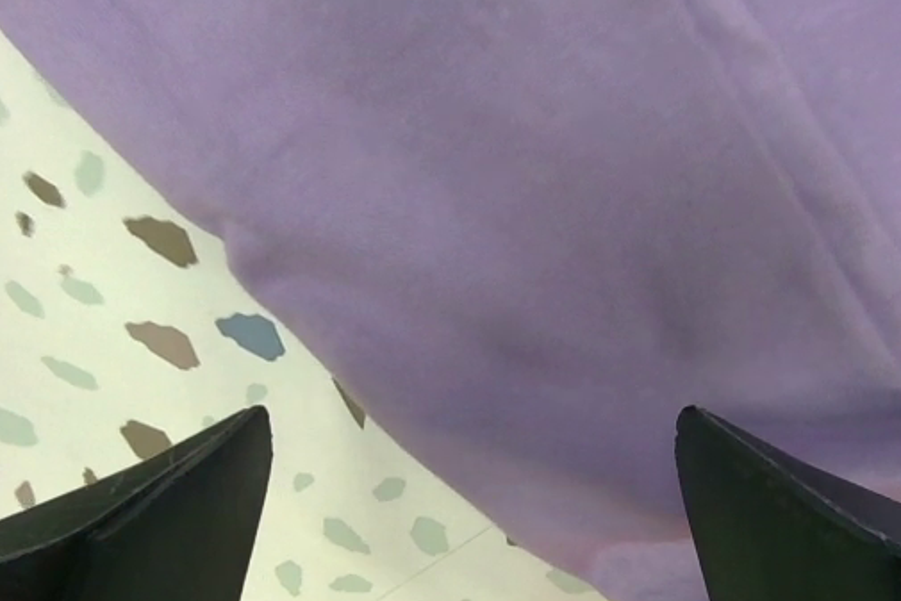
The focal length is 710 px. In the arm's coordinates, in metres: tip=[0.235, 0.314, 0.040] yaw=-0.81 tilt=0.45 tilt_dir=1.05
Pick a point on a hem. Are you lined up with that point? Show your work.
Hem: at (839, 236)
Going straight down, the gripper lands at: (488, 361)
Error right in the picture: about 0.075 m
Error up in the picture: about 0.036 m
Picture right, in the arm's axes = (cos(yaw), sin(yaw)) = (cos(-0.81), sin(-0.81)) = (0.689, -0.724)
Picture up, in the arm's axes = (-sin(yaw), cos(yaw)) = (0.724, 0.689)
Move = error right * picture right + error up * picture up = 0.075 * (0.689, -0.724) + 0.036 * (0.724, 0.689) = (0.078, -0.029) m
New position = tip + move = (0.235, 0.314) + (0.078, -0.029) = (0.313, 0.285) m
Distance to move = sqrt(0.078^2 + (-0.029)^2) = 0.083 m
Lined up (within 0.02 m)? 0.083 >= 0.02, so no
